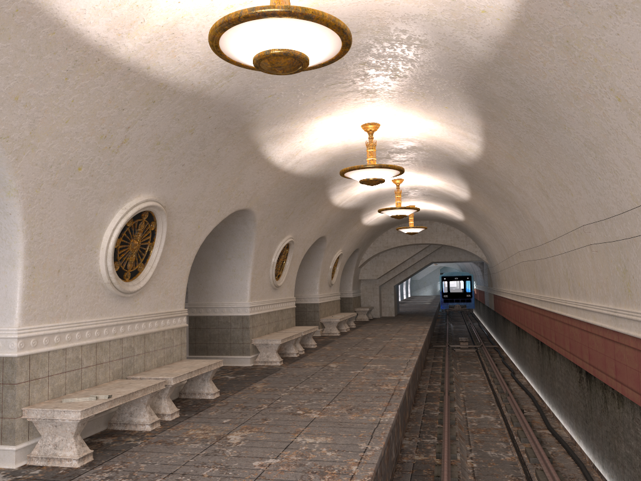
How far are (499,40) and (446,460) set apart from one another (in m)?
5.31

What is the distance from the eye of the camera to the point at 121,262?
647 cm

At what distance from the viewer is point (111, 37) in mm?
4424

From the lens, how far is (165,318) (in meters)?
7.59

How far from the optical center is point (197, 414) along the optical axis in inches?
267

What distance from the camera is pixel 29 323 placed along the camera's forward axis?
5.15 meters

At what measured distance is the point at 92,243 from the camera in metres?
5.91

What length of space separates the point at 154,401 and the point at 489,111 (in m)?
5.25

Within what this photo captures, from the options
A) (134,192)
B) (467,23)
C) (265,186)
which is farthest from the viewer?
(265,186)

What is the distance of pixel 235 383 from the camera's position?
887cm

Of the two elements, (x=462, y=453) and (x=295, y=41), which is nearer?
(x=295, y=41)

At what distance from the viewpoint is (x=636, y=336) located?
536cm

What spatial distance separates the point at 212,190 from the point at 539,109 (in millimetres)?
4465

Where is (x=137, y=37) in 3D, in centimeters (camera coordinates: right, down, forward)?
(-152, -168, 460)

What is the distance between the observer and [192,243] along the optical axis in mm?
8123

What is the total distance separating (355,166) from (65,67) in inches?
181

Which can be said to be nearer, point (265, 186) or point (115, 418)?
point (115, 418)

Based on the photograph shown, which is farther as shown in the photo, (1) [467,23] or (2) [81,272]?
(2) [81,272]

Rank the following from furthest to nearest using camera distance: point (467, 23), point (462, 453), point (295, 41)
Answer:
point (462, 453) > point (467, 23) > point (295, 41)

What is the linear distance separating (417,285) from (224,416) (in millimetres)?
54327

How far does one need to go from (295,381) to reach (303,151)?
374 centimetres

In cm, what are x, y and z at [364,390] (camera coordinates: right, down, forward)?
(64, 218, 806)

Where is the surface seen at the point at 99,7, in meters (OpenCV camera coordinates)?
(-1.63, -1.71, 4.09)
